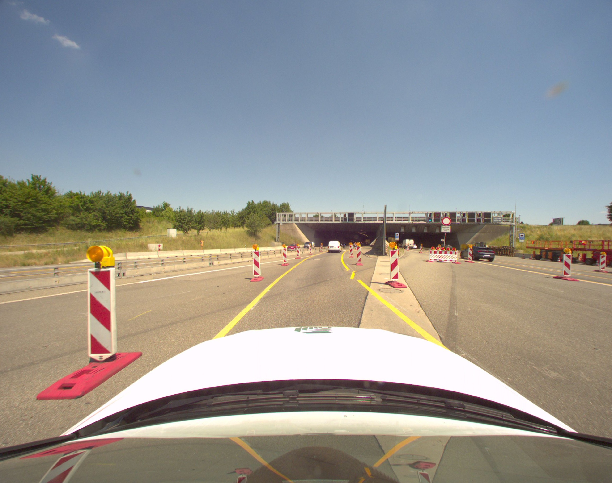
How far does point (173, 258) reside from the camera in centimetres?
2586

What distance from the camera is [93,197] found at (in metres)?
39.3

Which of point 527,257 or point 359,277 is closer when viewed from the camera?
point 359,277

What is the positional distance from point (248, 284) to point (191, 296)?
7.14 feet

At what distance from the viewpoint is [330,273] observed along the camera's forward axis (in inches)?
450

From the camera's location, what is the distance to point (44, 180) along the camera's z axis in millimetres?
34626

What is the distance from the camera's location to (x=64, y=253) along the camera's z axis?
915 inches

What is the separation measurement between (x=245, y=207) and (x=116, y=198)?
3130 centimetres

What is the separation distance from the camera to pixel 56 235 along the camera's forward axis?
33362 millimetres

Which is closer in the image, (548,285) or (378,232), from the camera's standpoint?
(548,285)

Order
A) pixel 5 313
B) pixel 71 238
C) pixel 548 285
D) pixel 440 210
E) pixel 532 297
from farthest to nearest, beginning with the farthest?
pixel 440 210 > pixel 71 238 > pixel 548 285 > pixel 532 297 > pixel 5 313

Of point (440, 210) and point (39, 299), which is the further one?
point (440, 210)

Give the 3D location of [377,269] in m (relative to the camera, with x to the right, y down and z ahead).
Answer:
(3.73, 1.63, 12.66)

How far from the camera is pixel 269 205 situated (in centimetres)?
7649

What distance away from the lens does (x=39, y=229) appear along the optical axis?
3289cm

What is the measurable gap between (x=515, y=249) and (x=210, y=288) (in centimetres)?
5570

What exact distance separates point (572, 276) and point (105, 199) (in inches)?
2338

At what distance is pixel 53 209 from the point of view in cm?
3441

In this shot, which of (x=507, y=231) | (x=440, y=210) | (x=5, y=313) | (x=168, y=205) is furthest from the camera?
(x=168, y=205)

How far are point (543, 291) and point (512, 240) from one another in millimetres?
53003

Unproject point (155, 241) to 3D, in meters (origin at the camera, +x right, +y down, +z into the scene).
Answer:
(-22.18, 0.26, 32.82)

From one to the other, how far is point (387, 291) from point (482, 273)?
29.3ft

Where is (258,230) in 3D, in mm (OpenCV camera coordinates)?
(-13027, -2344, 57769)
